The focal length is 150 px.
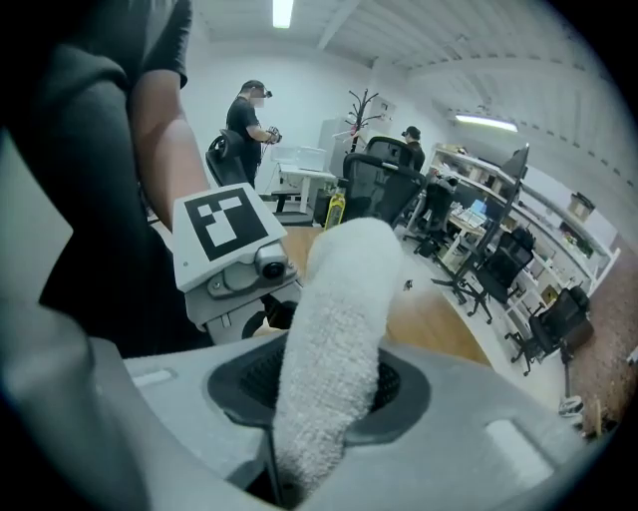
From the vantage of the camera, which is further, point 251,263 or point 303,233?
point 303,233

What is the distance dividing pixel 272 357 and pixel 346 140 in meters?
1.669

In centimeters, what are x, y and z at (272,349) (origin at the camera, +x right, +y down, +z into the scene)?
(-2.7, 5.3, 7.4)

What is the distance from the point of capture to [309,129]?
6.087ft

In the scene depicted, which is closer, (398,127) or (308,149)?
(308,149)

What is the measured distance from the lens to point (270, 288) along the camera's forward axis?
0.117 meters

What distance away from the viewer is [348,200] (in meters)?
0.962

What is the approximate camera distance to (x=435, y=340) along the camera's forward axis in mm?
276

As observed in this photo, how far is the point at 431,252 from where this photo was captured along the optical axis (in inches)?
78.24

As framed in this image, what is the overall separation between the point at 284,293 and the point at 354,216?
1.000 metres

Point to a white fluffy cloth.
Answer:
[339, 319]

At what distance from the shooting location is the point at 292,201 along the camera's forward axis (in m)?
2.346

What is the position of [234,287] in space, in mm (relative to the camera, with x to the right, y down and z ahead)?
(-59, 23, 94)

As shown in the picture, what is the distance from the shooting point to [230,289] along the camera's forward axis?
94mm

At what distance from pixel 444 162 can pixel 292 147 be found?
3.186 metres

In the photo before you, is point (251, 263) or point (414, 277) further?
point (414, 277)

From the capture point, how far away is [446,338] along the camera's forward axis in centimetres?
28.0

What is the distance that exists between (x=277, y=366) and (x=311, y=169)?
70.27 inches
